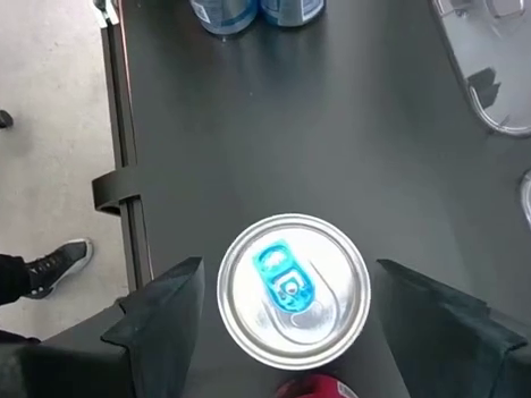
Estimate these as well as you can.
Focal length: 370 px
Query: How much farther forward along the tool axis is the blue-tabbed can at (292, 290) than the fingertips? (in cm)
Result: 1.4
